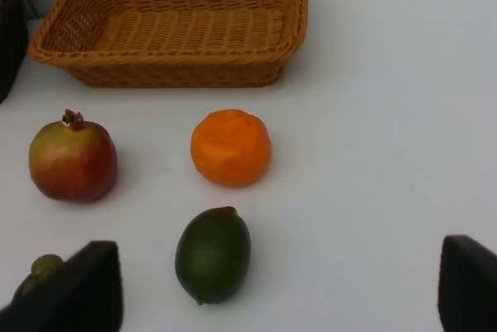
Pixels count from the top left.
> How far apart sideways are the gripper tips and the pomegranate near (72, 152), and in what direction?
Left by 16.5 cm.
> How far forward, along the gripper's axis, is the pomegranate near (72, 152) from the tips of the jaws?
28.8 cm.
